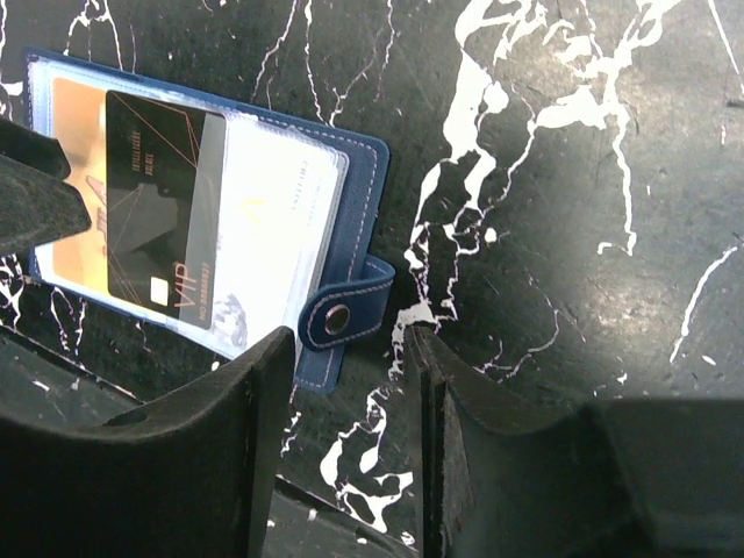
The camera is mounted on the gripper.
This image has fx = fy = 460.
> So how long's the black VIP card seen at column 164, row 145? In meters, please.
0.09 m
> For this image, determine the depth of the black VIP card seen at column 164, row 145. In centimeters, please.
17 cm
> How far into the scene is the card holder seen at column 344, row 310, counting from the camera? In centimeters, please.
14 cm
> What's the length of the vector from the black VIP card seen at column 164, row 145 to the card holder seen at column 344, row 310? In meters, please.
0.10 m
